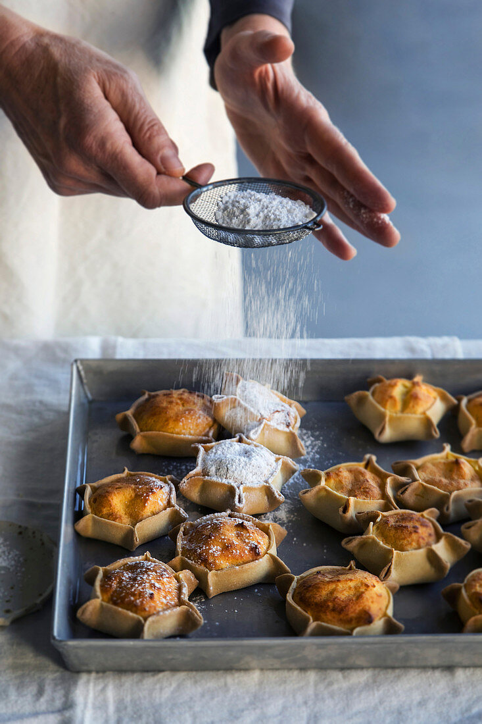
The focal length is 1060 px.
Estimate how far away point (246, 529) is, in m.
0.488
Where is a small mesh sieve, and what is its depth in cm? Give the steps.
Pixel: (250, 237)
Endpoints: (184, 208), (321, 215)
Size in the image = √((321 − 184)² + (215 − 208)²) = 137 px
Real size ≈ 7.4 cm
Distance from the camera = focal length × real size / size in the image = 1060 × 7.4 / 137 = 57.3 cm
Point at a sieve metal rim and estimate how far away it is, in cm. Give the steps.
Pixel: (258, 180)
Endpoints: (182, 202), (325, 209)
Size in the image = √((325 − 182)² + (209 − 202)²) = 143 px
Real size ≈ 7.6 cm
Distance from the camera = focal length × real size / size in the image = 1060 × 7.6 / 143 = 56.3 cm
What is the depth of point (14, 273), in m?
0.684
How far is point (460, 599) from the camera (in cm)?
46.0
